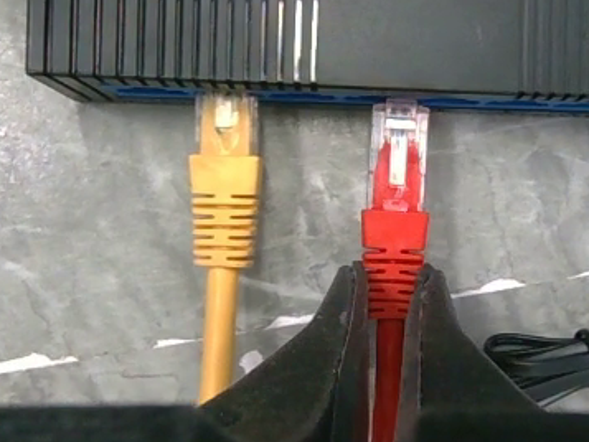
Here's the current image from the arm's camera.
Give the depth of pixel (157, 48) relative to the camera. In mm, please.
around 136 mm

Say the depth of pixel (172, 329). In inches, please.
around 6 in

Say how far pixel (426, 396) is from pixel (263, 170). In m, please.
around 0.09 m

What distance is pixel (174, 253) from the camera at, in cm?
around 16 cm

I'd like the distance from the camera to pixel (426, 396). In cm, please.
around 8 cm

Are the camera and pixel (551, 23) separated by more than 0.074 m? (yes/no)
yes

